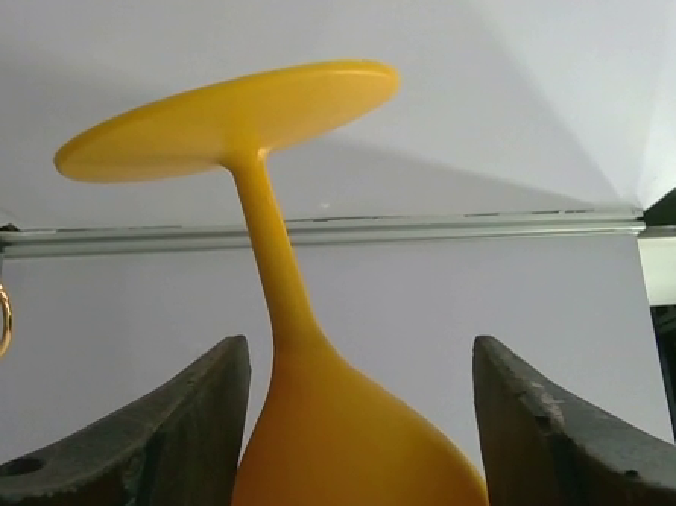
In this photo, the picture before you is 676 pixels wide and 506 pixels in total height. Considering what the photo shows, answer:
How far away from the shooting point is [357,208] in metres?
0.83

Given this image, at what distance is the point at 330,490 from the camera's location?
122 millimetres

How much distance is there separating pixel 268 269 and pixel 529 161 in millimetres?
634

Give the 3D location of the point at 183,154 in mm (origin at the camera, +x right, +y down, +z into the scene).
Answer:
(-34, -22, 132)

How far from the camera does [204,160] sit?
0.459 ft

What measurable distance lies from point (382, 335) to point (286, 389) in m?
0.72

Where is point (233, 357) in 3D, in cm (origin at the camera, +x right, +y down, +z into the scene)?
(-2.2, 2.2, 12.8)

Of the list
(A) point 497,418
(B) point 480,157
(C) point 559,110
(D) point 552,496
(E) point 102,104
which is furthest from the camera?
(B) point 480,157

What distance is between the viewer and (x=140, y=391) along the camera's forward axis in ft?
2.68

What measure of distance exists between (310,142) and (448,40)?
202mm

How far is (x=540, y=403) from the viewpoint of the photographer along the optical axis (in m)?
0.10

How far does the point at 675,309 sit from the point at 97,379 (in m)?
2.19

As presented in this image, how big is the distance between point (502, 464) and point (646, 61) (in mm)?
520

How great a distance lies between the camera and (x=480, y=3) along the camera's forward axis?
0.44m

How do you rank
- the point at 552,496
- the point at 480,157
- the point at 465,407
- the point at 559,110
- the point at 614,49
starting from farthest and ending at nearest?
the point at 465,407, the point at 480,157, the point at 559,110, the point at 614,49, the point at 552,496

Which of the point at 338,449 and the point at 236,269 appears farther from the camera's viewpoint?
the point at 236,269

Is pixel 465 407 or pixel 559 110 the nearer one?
pixel 559 110

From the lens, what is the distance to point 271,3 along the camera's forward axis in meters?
0.43

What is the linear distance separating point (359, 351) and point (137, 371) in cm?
30.8

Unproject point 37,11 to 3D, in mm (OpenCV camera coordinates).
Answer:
(-208, -167, 423)

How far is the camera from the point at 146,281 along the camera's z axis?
867 mm

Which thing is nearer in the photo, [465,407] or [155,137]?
[155,137]

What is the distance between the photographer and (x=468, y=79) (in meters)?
0.53
